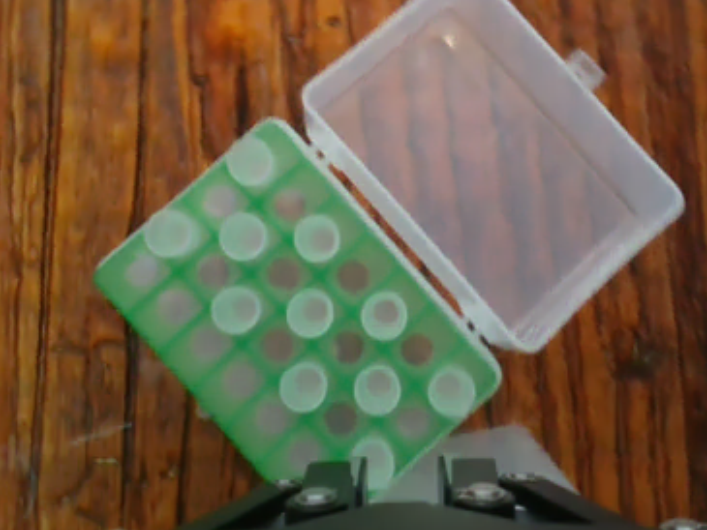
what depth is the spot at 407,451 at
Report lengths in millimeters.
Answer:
I'd estimate 299 millimeters.
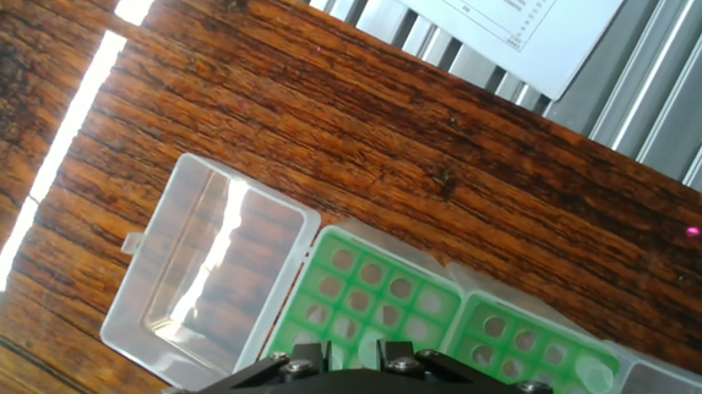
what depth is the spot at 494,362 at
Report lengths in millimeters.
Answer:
I'd estimate 295 millimeters.
